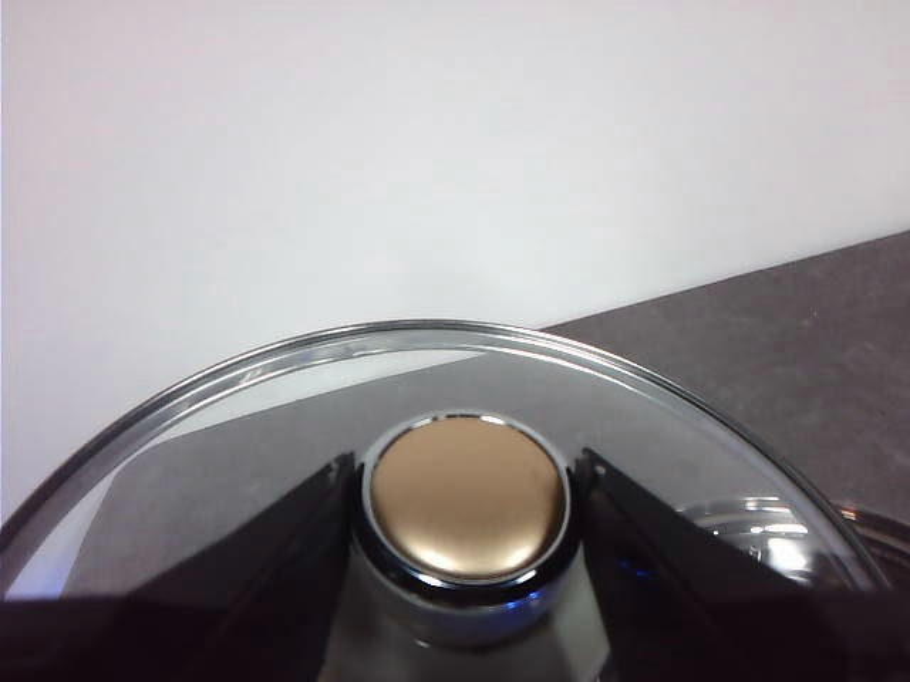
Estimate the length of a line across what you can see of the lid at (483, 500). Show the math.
Real size ≈ 21.3 cm
Opposite edges: (27, 500), (822, 500)
Size in pixels = 822 − 27 = 795 px
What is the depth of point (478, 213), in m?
0.76
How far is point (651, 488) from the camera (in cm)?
22.2
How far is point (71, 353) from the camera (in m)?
0.75
